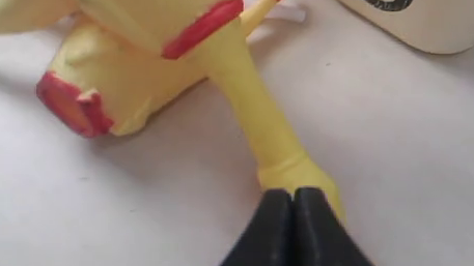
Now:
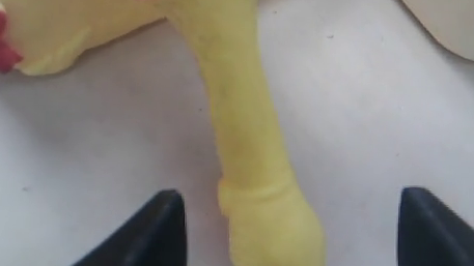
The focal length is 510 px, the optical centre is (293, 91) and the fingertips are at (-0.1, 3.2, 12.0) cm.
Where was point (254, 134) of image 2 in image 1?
[268, 127]
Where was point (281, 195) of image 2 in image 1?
[298, 163]
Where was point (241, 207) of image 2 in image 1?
[273, 178]
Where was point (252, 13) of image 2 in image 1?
[247, 51]
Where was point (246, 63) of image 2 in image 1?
[250, 81]
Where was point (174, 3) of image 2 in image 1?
[196, 56]
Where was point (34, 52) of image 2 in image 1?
[120, 117]
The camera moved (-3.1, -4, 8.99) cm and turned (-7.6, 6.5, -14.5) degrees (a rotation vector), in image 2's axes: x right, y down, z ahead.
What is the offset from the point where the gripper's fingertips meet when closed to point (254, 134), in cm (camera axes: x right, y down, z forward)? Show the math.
Match in image 1: (268, 127)
Lens distortion: small
With the camera's turn undone = (268, 127) rotated by (7.6, -6.5, 14.5) degrees = (210, 45)
Disparity in y = 45 - 134 = -89 px
Pixels from centre = 45 - 91 = -46 px
Depth = (focal length * move down - pixels from centre * move ahead) / disparity = (510 * (-4) - (-46) * 8.99) / (-89) = (-2040 - (-413.54)) / (-89) = -1626.46 / (-89) = 18.3 cm
Right of the camera = (x - centre x) * depth / focal length = (254 - 293) * 18.3 / 510 = -1.4 cm
Down from the camera = (y - centre y) * depth / focal length = (134 - 91) * 18.3 / 510 = 1.5 cm
From the fingertips = (right, down, depth) - fingertips = (-1.4, 1.5, 18.3) - (-0.1, 3.2, 12.0) = (-1.3, -1.7, 6.3) cm
Between the fingers? no
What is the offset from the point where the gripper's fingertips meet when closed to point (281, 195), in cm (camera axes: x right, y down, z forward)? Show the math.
Match in image 1: (298, 163)
Lens distortion: small
With the camera's turn undone = (298, 163) rotated by (7.6, -6.5, 14.5) degrees = (231, 87)
Disparity in y = 87 - 195 = -108 px
Pixels from centre = 87 - 91 = -4 px
Depth = (focal length * move down - pixels from centre * move ahead) / disparity = (510 * (-4) - (-4) * 8.99) / (-108) = (-2040 - (-35.96)) / (-108) = -2004.04 / (-108) = 18.6 cm
Right of the camera = (x - centre x) * depth / focal length = (281 - 293) * 18.6 / 510 = -0.4 cm
Down from the camera = (y - centre y) * depth / focal length = (195 - 91) * 18.6 / 510 = 3.8 cm
From the fingertips = (right, down, depth) - fingertips = (-0.4, 3.8, 18.6) - (-0.1, 3.2, 12.0) = (-0.3, 0.6, 6.6) cm
Between the fingers? no
